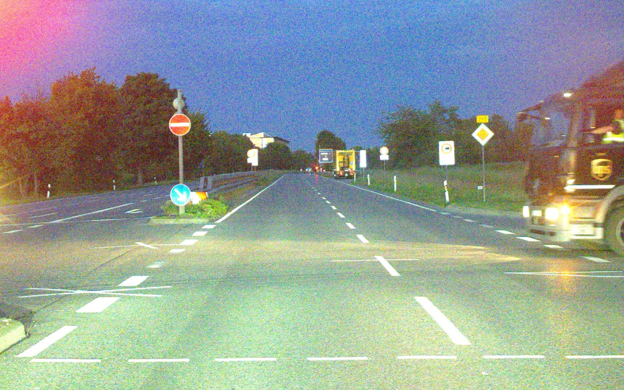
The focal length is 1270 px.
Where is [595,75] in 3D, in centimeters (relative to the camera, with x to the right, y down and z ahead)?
(498, -209, 2223)

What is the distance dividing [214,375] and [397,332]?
9.43 ft

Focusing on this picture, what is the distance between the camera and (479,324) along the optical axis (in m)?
12.3

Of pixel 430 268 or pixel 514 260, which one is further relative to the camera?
pixel 514 260

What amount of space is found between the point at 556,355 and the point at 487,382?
1510 millimetres

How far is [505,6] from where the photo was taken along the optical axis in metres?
45.4

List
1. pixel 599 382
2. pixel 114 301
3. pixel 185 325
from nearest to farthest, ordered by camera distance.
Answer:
pixel 599 382 → pixel 185 325 → pixel 114 301

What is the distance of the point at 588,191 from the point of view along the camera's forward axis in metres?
21.8

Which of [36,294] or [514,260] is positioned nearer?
[36,294]

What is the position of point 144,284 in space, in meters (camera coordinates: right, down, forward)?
(-2.19, 1.17, 16.49)

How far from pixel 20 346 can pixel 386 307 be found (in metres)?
4.61

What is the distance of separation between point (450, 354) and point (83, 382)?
10.1 feet

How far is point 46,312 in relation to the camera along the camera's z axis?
1330cm

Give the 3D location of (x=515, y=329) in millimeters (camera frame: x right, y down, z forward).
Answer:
(1924, 1259, 11997)

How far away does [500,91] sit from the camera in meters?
45.7

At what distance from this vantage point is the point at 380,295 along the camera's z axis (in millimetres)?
15112

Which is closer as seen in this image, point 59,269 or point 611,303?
point 611,303

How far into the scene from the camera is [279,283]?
657 inches

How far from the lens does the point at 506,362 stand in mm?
9977

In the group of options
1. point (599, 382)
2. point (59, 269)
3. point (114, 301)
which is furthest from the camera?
point (59, 269)

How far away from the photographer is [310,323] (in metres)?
12.4

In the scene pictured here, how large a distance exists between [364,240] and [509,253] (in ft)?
14.6

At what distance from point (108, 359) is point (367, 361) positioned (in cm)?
207
